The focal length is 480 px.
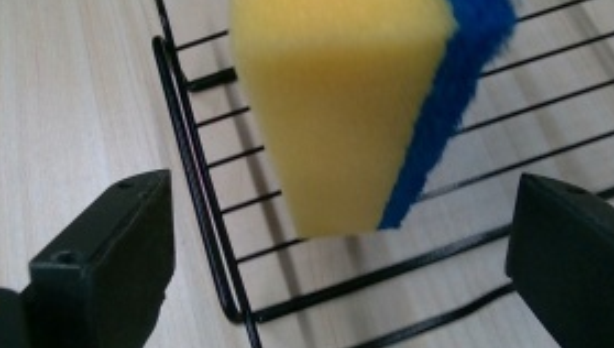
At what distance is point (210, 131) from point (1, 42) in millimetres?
121

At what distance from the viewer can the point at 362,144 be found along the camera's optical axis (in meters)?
0.088

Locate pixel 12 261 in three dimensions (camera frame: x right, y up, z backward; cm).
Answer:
(-12.3, -3.6, -19.5)

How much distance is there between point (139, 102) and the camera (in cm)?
21.5

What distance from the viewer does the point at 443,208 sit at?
0.632ft

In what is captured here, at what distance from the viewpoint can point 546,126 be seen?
20.2cm

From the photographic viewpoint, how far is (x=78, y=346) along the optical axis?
0.219 feet

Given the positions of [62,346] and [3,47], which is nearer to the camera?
[62,346]

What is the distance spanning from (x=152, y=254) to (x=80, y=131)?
149 mm

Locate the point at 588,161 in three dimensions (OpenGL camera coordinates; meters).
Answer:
(0.114, 0.005, -0.196)

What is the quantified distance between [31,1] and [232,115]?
0.422 feet

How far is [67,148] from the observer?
21.0 centimetres

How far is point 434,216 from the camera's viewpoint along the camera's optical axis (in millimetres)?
192

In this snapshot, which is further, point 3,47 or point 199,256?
point 3,47

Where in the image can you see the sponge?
(346, 64)

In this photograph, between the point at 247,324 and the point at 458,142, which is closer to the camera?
the point at 247,324

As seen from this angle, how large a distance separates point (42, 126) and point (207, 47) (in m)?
0.084

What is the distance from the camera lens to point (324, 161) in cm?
9.4
